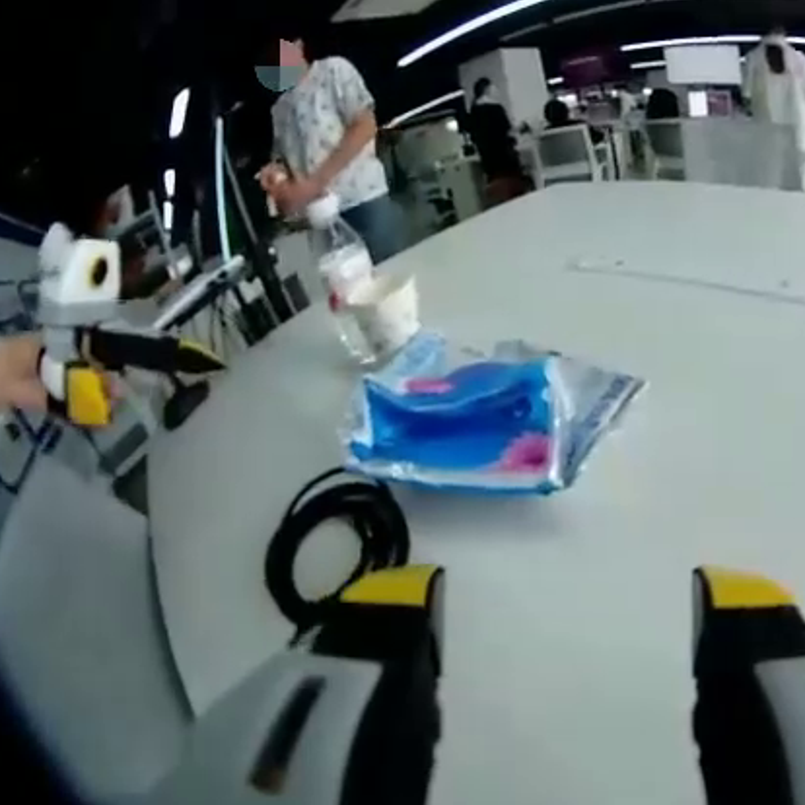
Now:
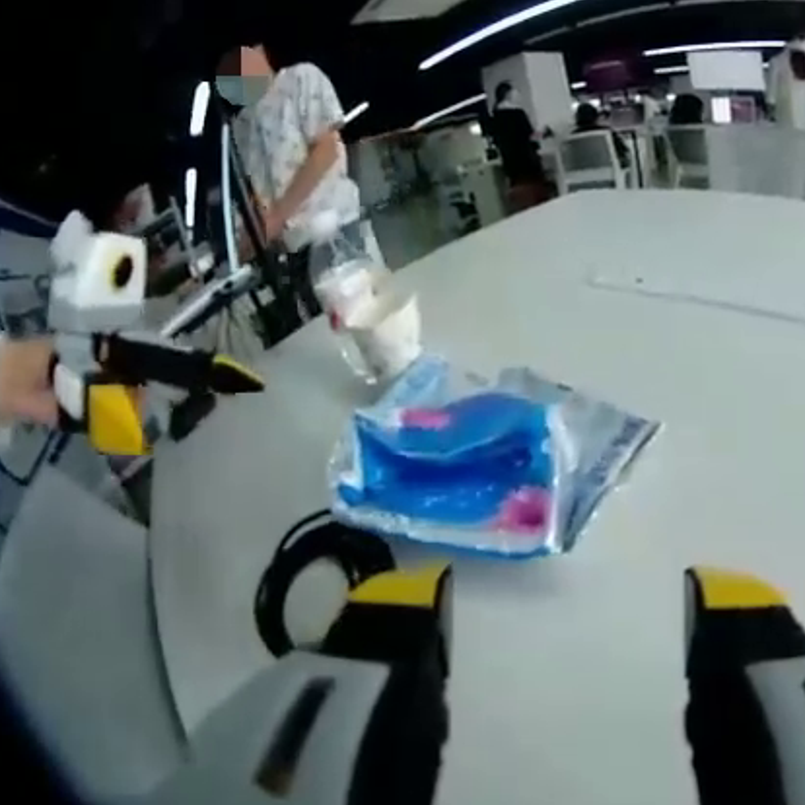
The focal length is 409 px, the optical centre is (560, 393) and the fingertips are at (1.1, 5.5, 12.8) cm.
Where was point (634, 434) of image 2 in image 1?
[622, 389]
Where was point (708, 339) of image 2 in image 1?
[687, 312]
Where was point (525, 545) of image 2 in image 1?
[529, 481]
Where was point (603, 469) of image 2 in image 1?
[597, 416]
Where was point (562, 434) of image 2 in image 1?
[560, 385]
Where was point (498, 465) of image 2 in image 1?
[500, 416]
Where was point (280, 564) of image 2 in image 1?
[289, 529]
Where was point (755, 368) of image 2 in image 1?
[731, 336]
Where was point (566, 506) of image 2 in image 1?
[565, 448]
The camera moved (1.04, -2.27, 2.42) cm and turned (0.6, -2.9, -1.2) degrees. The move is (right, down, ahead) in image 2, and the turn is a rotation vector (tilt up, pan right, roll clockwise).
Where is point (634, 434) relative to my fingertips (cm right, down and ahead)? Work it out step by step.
Match in image 1: (622, 389)
Lens distortion: small
With the camera's turn undone = (622, 389) rotated by (-0.6, 2.9, 1.2) degrees = (643, 395)
Disparity in y = 395 - 434 = -39 px
Pixels from centre = 395 - 393 = 2 px
Depth = (focal length * move down - pixels from centre * move ahead) / disparity = (409 * (-2.27) - 2 * 2.42) / (-39) = (-928.43 - 4.84) / (-39) = -933.27 / (-39) = 23.9 cm
Right of the camera = (x - centre x) * depth / focal length = (634 - 560) * 23.9 / 409 = 4.3 cm
Down from the camera = (y - centre y) * depth / focal length = (434 - 393) * 23.9 / 409 = 2.4 cm
From the fingertips = (right, down, depth) - fingertips = (4.3, 2.4, 23.9) - (1.1, 5.5, 12.8) = (3.2, -3.1, 11.1) cm
If I closed now, would that point be between the fingertips? no
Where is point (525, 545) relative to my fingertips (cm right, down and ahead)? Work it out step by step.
Match in image 1: (529, 481)
Lens distortion: too large to triangulate
Estimated depth: about 17.4 cm
Right of the camera: about -1.6 cm
Down from the camera: about 6.8 cm
From the fingertips = (right, down, depth) - fingertips = (-1.6, 6.8, 17.4) - (1.1, 5.5, 12.8) = (-2.7, 1.3, 4.6) cm
If I closed now, would that point be between the fingertips? no
